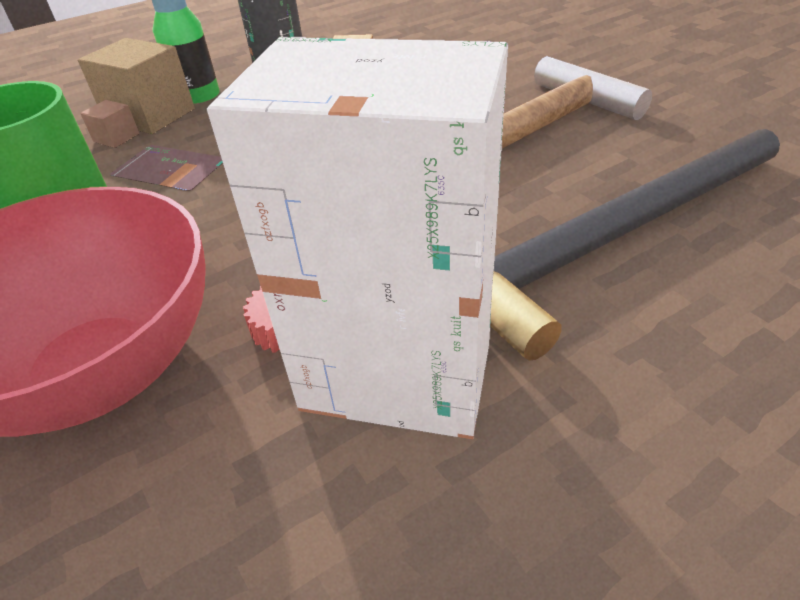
does the camera sit more than 630 millimetres from the bowl at pixel (91, 302)
Answer:
No.
does the camera sit more than 360 millimetres from the cube at pixel (110, 123)
Answer:
Yes.
does the camera sit more than 680 millimetres from the box at pixel (140, 81)
Answer:
No.
does the camera sit more than 570 millimetres from pixel (587, 193)
Answer:
No.
does the camera sit more than 300 millimetres from pixel (162, 9)
Answer:
Yes.
